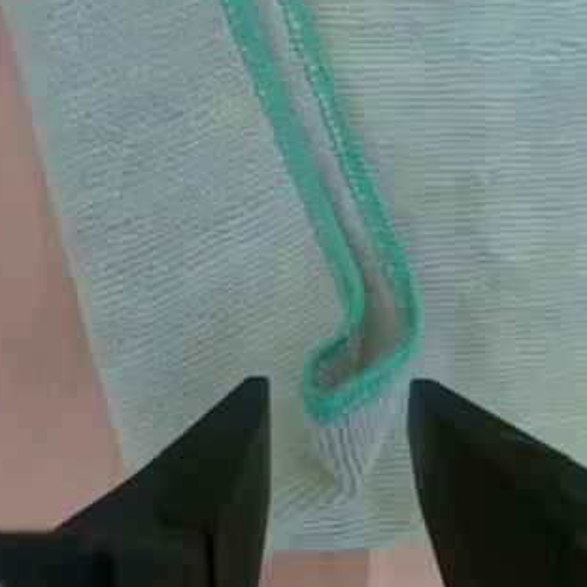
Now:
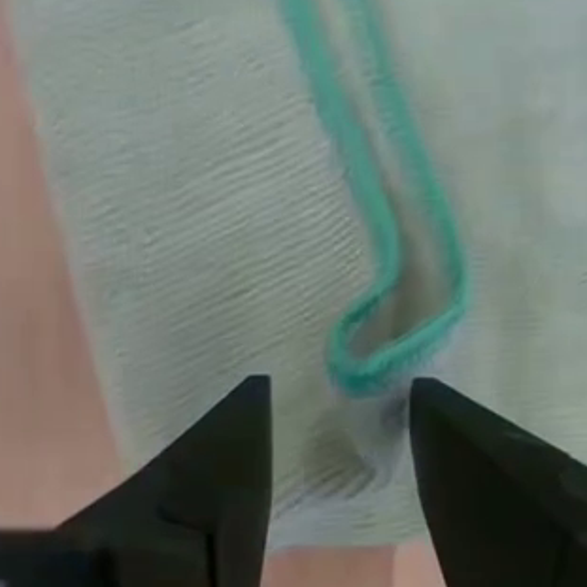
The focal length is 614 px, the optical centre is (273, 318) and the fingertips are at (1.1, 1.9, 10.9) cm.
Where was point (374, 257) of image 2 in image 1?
[342, 304]
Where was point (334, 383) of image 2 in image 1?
[306, 412]
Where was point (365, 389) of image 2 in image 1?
[330, 417]
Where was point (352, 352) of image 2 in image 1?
[321, 386]
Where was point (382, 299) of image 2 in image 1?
[348, 339]
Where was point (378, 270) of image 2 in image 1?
[345, 315]
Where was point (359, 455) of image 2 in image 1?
[329, 472]
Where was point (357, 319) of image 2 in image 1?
[327, 357]
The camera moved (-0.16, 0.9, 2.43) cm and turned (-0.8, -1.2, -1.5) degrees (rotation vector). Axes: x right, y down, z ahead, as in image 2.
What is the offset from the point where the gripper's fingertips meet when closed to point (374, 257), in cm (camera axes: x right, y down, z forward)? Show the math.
In image 1: (342, 304)
Lens distortion: small
Without the rotation = (342, 304) rotated by (0.8, 1.2, 1.5) degrees = (356, 297)
Disparity in y = 297 − 257 = 40 px
Pixels from centre = 297 − 318 = -21 px
Depth = (focal length × move down − pixels from centre × move ahead) ÷ disparity = (614 × 0.9 − (-21) × 2.43) ÷ 40 = (552.6 − (-51.03)) ÷ 40 = 603.63 ÷ 40 = 15.1 cm
Right of the camera = (x − centre x) × depth ÷ focal length = (374 − 273) × 15.1 ÷ 614 = 2.5 cm
Down from the camera = (y − centre y) × depth ÷ focal length = (257 − 318) × 15.1 ÷ 614 = -1.5 cm
Offset = (right, down, depth) − fingertips = (2.5, -1.5, 15.1) − (1.1, 1.9, 10.9) = (1.4, -3.4, 4.2) cm
Would closing now pinch that exact spot? no
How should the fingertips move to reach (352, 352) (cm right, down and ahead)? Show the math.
In image 1: (321, 386)
Lens distortion: small
Without the rotation = (321, 386) rotated by (0.8, 1.2, 1.5) degrees = (332, 379)
Disparity in y = 379 − 352 = 27 px
Pixels from centre = 379 − 318 = 61 px
Depth = (focal length × move down − pixels from centre × move ahead) ÷ disparity = (614 × 0.9 − 61 × 2.43) ÷ 27 = (552.6 − 148.23) ÷ 27 = 404.37 ÷ 27 = 15.0 cm
Right of the camera = (x − centre x) × depth ÷ focal length = (352 − 273) × 15.0 ÷ 614 = 1.9 cm
Down from the camera = (y − centre y) × depth ÷ focal length = (352 − 318) × 15.0 ÷ 614 = 0.8 cm
Offset = (right, down, depth) − fingertips = (1.9, 0.8, 15.0) − (1.1, 1.9, 10.9) = (0.8, -1.1, 4.1) cm
Would closing now pinch that exact spot? no
